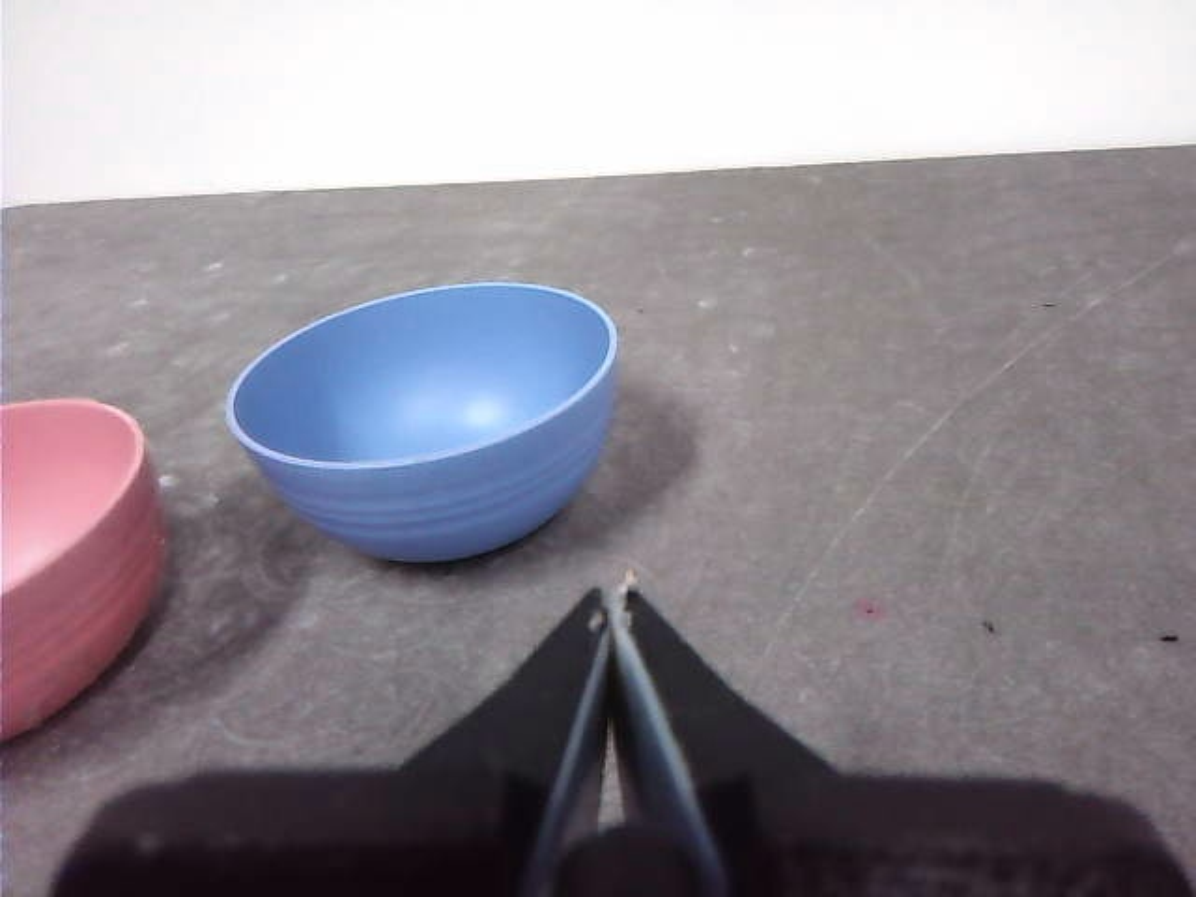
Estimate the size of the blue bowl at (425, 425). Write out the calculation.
Actual size ≈ 12.8 cm
Edge pixels: (242, 443), (612, 406)
Apparent size = √((612 - 242)² + (443 - 406)²) = 372 px
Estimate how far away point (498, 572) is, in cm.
32.7
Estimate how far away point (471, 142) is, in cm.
78.3
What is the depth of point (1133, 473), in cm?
33.3
